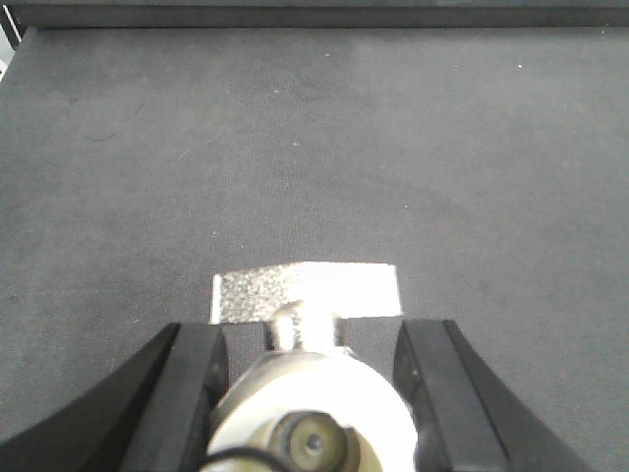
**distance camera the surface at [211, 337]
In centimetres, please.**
About 10.9 cm from the camera.

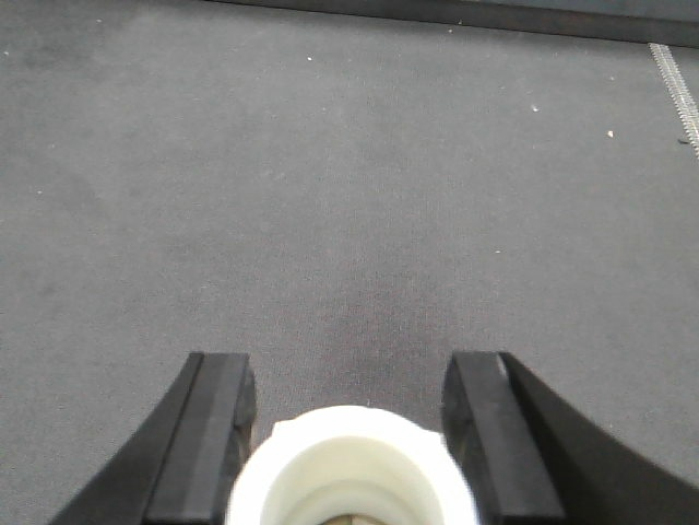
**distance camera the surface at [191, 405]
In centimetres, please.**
About 9.3 cm from the camera.

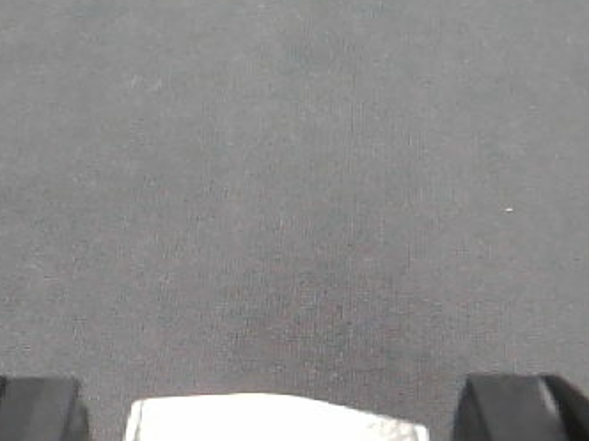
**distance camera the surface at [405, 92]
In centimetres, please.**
About 62.8 cm from the camera.

